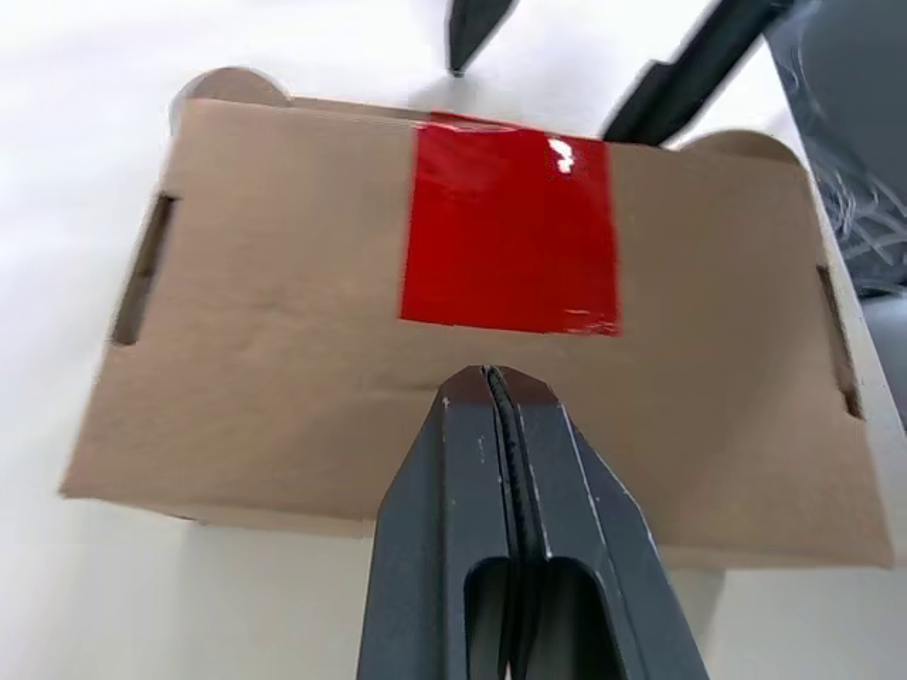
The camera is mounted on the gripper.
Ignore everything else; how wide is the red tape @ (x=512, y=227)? 4.1 centimeters
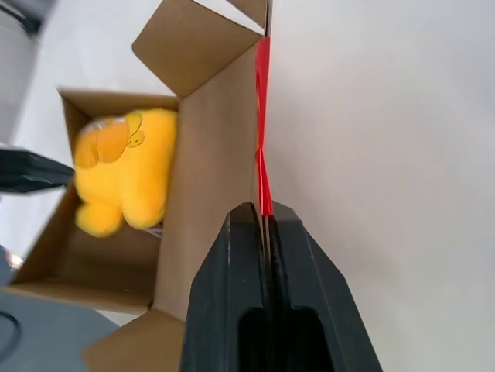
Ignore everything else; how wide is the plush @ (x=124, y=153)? 6.7 centimeters
